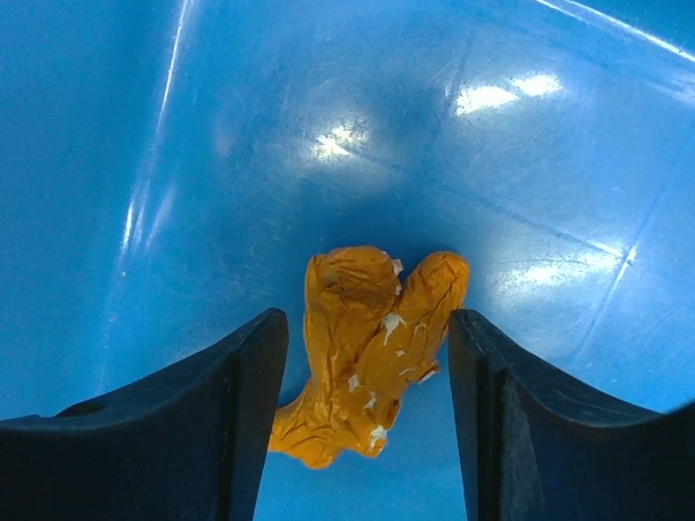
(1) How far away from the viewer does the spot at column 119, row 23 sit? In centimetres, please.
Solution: 14.4 cm.
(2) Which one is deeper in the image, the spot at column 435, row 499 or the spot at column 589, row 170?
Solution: The spot at column 435, row 499.
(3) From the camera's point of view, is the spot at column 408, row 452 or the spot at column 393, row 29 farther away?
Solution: The spot at column 408, row 452.
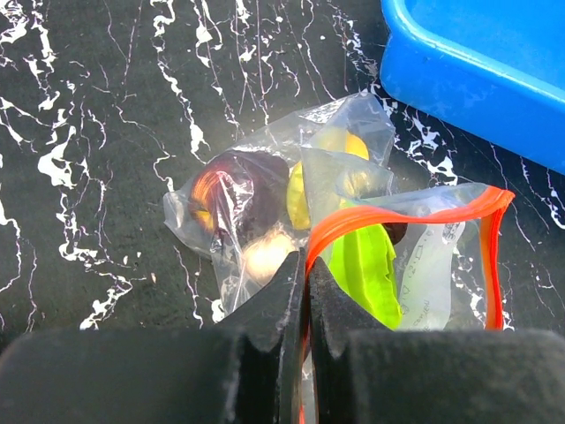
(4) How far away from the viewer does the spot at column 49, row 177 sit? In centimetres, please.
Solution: 35.1 cm.
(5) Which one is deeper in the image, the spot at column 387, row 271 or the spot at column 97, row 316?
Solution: The spot at column 97, row 316.
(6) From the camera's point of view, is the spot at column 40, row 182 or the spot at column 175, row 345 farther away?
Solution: The spot at column 40, row 182.
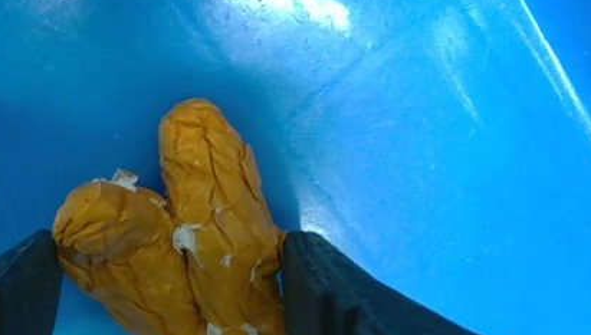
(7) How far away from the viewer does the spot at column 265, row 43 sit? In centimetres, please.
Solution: 14.4 cm.
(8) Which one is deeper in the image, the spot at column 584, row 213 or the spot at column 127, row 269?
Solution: The spot at column 584, row 213.
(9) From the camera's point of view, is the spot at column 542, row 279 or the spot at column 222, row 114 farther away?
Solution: The spot at column 542, row 279.
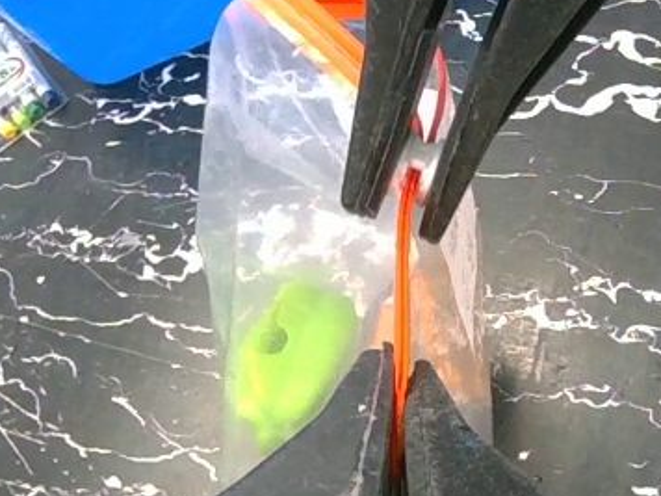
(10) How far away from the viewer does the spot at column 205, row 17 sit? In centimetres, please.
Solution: 54.3 cm.
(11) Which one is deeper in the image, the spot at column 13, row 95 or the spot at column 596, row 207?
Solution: The spot at column 13, row 95.
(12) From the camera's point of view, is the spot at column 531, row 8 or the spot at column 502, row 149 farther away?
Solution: The spot at column 502, row 149.
